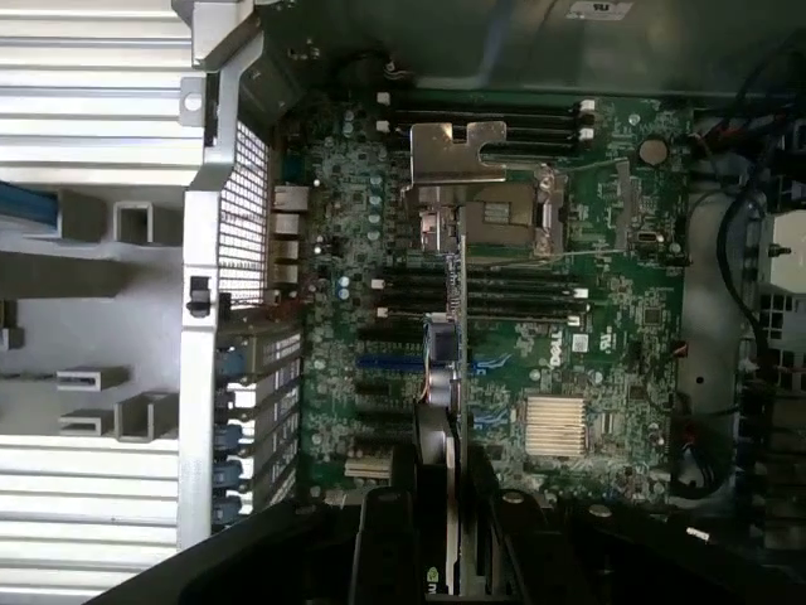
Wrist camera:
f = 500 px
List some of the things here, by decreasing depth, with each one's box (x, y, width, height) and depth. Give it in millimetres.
- white ribbed panel: [0, 435, 178, 169]; 412 mm
- white ribbed panel: [0, 0, 203, 187]; 404 mm
- green motherboard: [282, 97, 409, 407]; 372 mm
- silver heatsink: [525, 395, 61, 63]; 369 mm
- black cable: [674, 444, 50, 55]; 366 mm
- black cable: [703, 106, 94, 49]; 354 mm
- black cable: [695, 89, 98, 29]; 347 mm
- black cable: [717, 136, 60, 243]; 346 mm
- black cable: [327, 44, 87, 43]; 326 mm
- black cable: [715, 29, 88, 102]; 316 mm

